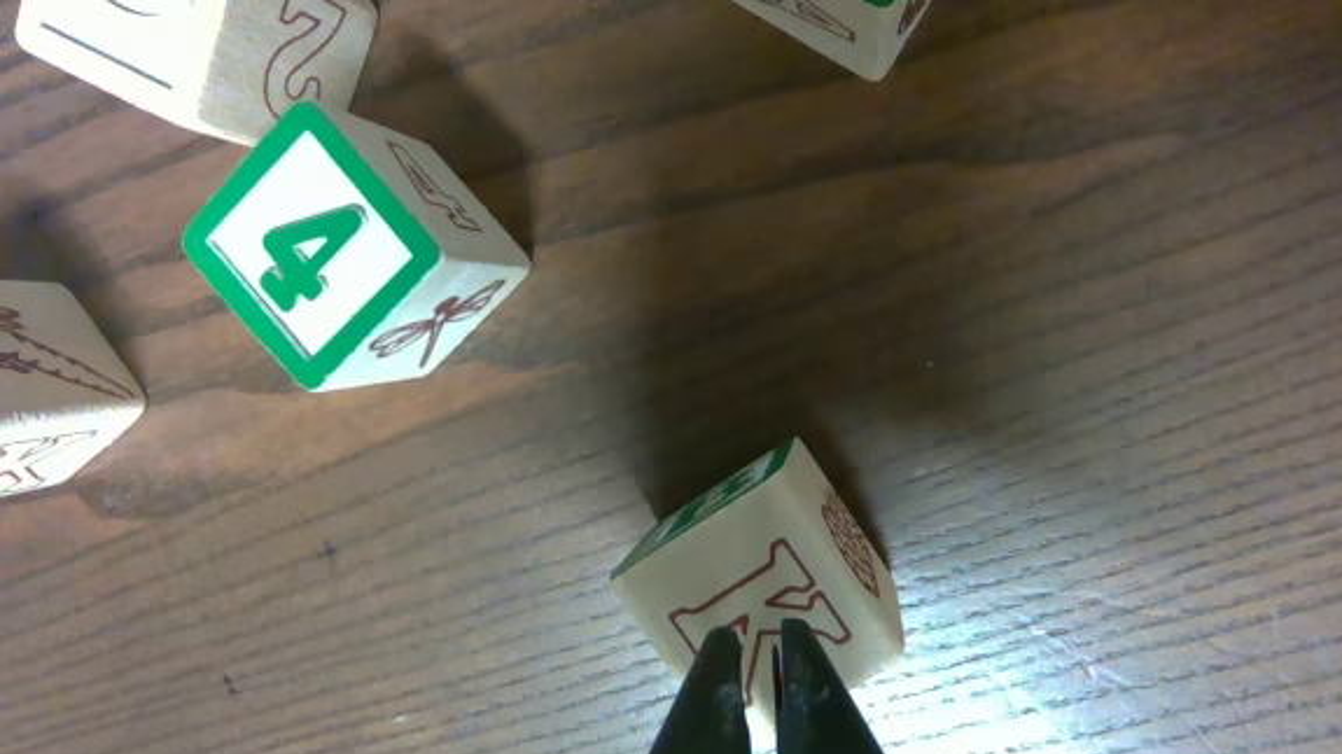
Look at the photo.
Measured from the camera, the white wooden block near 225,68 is 0.107 metres away.
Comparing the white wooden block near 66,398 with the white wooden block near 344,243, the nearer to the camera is the white wooden block near 344,243.
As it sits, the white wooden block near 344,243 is 0.030 metres tall.
